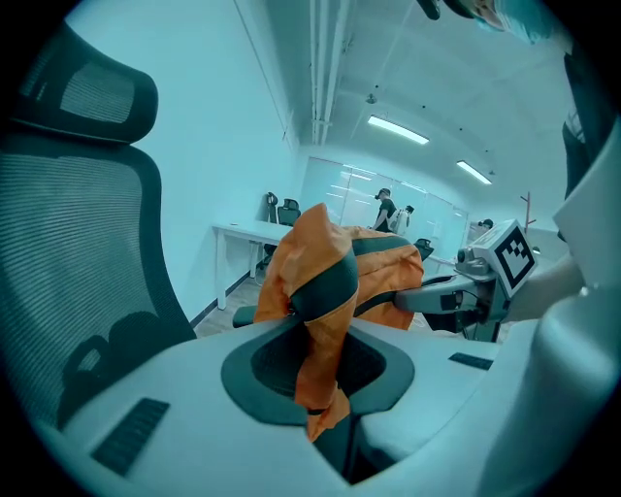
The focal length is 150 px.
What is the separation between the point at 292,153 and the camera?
2776 millimetres

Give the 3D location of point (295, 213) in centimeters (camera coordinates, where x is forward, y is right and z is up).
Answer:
(245.1, -28.2, 55.1)

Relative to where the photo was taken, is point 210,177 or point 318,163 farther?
point 318,163

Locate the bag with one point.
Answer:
[315, 319]

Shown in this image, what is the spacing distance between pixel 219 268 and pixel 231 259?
276 mm

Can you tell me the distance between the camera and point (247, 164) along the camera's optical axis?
1.25m

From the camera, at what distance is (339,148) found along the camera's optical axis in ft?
10.84

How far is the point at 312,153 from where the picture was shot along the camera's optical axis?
10.929 feet

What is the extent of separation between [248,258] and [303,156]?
9.482 feet

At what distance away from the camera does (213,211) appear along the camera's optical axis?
959 millimetres

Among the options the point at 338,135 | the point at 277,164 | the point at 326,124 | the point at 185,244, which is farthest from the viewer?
the point at 338,135

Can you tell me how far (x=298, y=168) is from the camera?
3.38m

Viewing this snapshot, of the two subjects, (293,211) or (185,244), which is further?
(293,211)

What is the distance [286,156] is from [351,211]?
202.3cm

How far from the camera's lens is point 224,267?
3.732ft

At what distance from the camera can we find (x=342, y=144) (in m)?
3.28

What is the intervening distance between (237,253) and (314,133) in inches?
118.46

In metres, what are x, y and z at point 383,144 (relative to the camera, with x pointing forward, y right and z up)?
(3.240, 1.923, 2.721)
